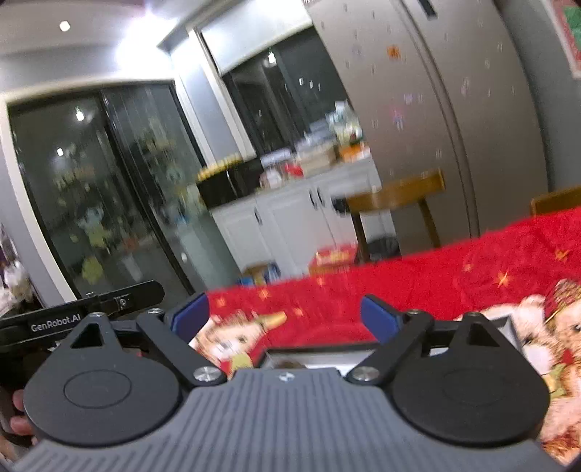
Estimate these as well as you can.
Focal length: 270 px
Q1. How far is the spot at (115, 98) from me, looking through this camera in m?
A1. 1.60

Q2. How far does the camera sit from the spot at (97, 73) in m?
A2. 1.38

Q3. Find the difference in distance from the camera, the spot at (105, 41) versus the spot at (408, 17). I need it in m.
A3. 0.55

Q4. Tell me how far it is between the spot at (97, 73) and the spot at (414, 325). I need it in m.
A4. 2.31

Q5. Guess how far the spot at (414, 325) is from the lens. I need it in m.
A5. 0.08

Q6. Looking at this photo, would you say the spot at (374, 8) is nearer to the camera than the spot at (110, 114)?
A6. Yes.

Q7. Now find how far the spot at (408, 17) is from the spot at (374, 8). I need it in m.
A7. 0.16

